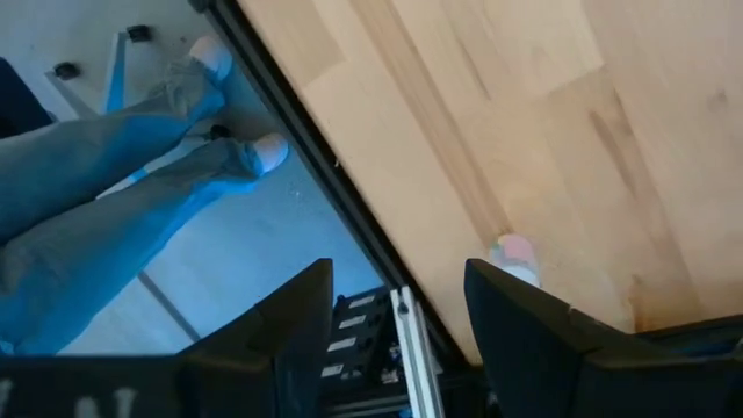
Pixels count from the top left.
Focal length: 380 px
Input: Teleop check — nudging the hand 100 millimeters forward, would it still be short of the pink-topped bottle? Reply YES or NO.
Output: YES
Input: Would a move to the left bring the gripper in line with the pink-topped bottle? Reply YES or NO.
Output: NO
